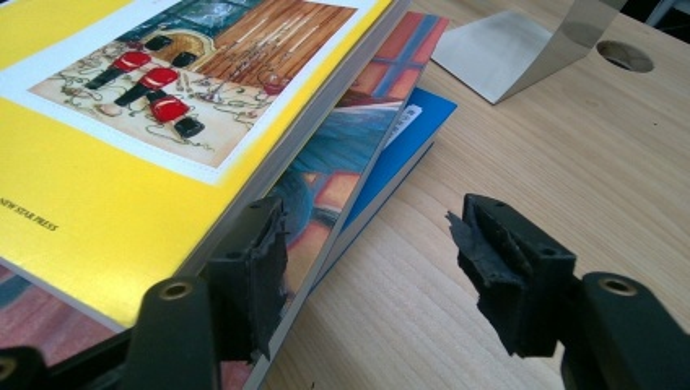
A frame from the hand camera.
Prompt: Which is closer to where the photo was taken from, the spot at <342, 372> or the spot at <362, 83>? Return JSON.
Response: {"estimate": "spot at <342, 372>"}

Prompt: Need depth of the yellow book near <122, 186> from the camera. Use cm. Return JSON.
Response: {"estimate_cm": 10.2}

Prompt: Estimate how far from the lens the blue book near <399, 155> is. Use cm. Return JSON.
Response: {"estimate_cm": 16.3}

